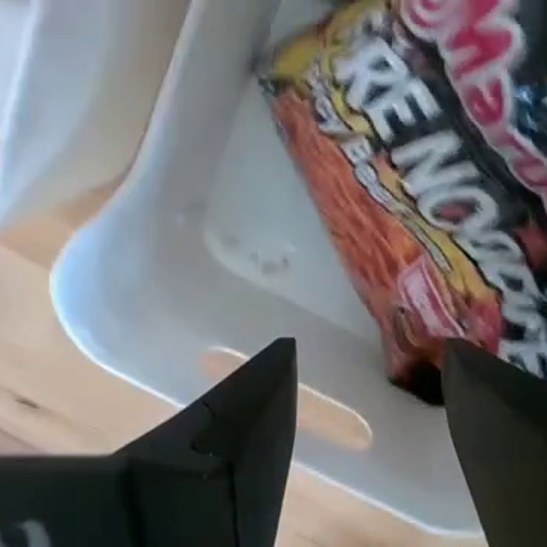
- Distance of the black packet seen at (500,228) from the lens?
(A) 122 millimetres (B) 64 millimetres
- (A)
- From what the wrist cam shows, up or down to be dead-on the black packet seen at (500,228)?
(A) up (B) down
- (A)
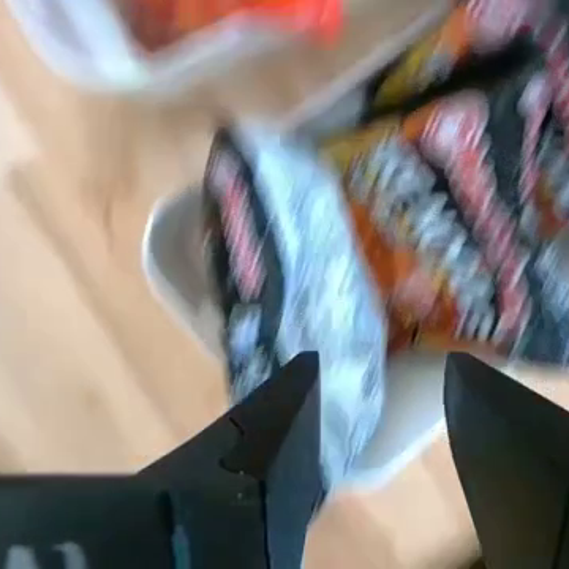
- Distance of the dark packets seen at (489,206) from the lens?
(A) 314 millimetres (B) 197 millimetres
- (B)
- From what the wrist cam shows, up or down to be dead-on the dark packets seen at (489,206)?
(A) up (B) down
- (A)
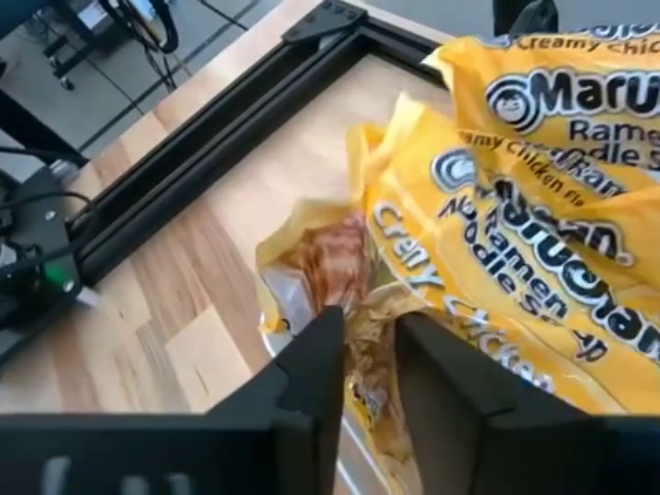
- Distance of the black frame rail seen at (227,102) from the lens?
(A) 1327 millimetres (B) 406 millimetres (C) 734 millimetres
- (B)
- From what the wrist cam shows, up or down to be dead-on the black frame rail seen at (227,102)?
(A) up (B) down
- (A)
